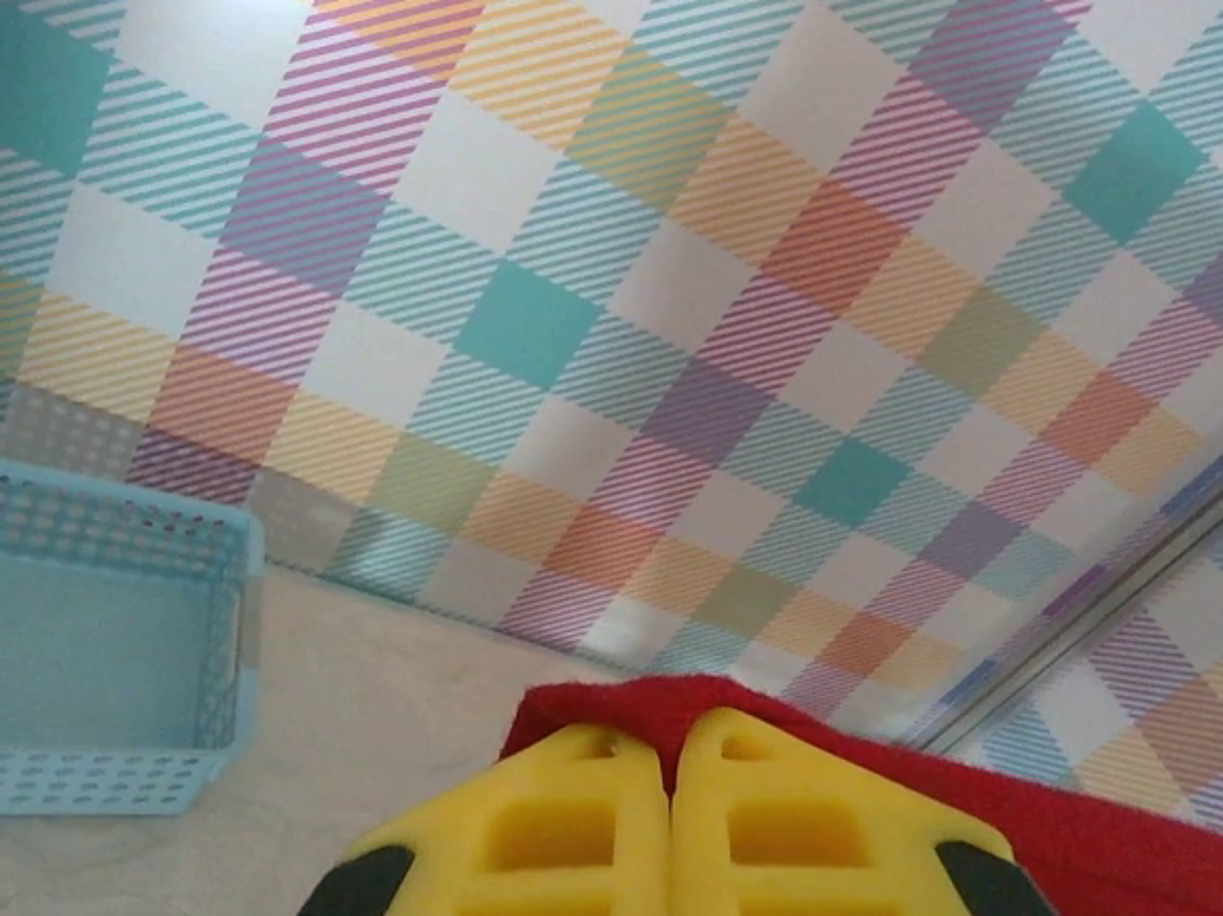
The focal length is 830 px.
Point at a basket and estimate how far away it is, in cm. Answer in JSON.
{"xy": [106, 779], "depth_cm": 47.0}
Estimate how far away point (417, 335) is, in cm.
63.6
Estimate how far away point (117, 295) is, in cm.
58.0
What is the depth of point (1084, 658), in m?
0.960
